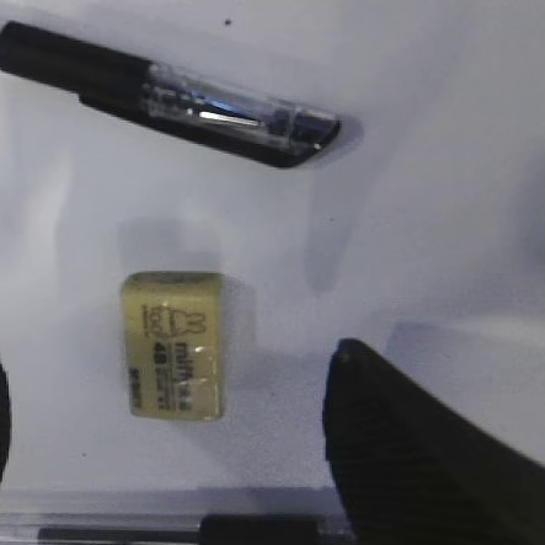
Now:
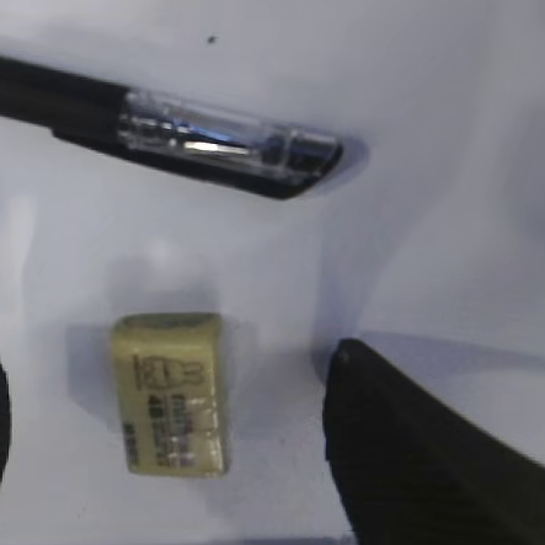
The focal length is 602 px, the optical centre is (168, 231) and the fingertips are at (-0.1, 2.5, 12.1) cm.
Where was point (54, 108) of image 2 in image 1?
[83, 76]
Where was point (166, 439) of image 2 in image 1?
[168, 384]
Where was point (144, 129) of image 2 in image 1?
[164, 99]
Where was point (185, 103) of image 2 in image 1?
[202, 78]
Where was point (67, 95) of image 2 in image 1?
[97, 64]
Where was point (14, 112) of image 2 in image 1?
[47, 78]
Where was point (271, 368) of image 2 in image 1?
[267, 326]
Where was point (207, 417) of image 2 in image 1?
[207, 364]
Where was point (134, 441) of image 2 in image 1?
[138, 385]
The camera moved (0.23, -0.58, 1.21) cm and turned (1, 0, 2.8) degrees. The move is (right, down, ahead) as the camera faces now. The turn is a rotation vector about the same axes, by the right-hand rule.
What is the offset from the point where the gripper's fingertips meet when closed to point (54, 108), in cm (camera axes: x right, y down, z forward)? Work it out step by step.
Same point in image 1: (83, 76)
Lens distortion: small
Without the rotation = (83, 76) rotated by (-1, 0, -2.8) degrees = (76, 91)
Parallax in x = 76 - 54 = 22 px
Pixels from centre = 76 - 168 = -92 px
Depth = (focal length * move right - pixels from centre * move ahead) / parallax = (602 * 0.23 - (-92) * 1.21) / 22 = (138.46 - (-111.32)) / 22 = 249.78 / 22 = 11.4 cm
Right of the camera = (x - centre x) * depth / focal length = (54 - 168) * 11.4 / 602 = -2.2 cm
Down from the camera = (y - centre y) * depth / focal length = (108 - 231) * 11.4 / 602 = -2.3 cm
Offset = (right, down, depth) - fingertips = (-2.2, -2.3, 11.4) - (-0.1, 2.5, 12.1) = (-2.1, -4.8, -0.7) cm
Between the fingers? no
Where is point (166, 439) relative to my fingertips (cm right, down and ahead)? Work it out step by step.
Same point in image 1: (168, 384)
Lens distortion: small
Without the rotation = (168, 384) rotated by (-1, 0, -2.8) degrees = (176, 395)
Parallax in y = 395 - 439 = -44 px
Pixels from centre = 395 - 231 = 164 px
Depth = (focal length * move down - pixels from centre * move ahead) / parallax = (602 * (-0.58) - 164 * 1.21) / (-44) = (-349.16 - 198.44) / (-44) = -547.6 / (-44) = 12.4 cm
Right of the camera = (x - centre x) * depth / focal length = (166 - 168) * 12.4 / 602 = 0.0 cm
Down from the camera = (y - centre y) * depth / focal length = (439 - 231) * 12.4 / 602 = 4.3 cm
Offset = (right, down, depth) - fingertips = (0.0, 4.3, 12.4) - (-0.1, 2.5, 12.1) = (0.1, 1.8, 0.3) cm
Between the fingers? maybe
